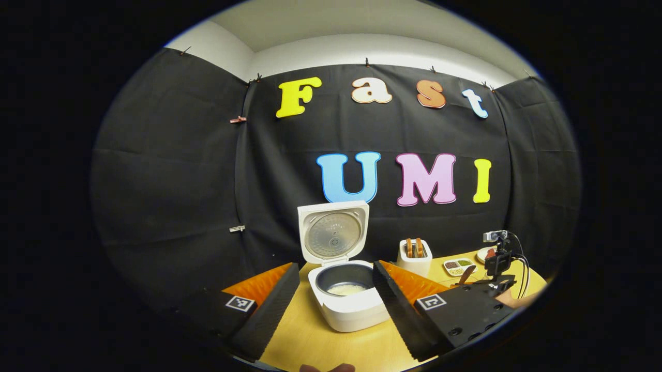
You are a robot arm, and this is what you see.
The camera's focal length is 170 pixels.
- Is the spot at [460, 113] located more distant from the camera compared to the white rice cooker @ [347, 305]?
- Yes
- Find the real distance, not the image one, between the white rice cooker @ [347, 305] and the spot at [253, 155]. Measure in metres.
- Approx. 0.960m
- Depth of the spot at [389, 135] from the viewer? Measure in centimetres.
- Approx. 79.0cm
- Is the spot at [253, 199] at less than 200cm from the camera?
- Yes
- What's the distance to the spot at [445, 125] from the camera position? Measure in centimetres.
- Approx. 69.7cm
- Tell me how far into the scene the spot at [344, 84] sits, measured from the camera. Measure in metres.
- Approx. 0.798m
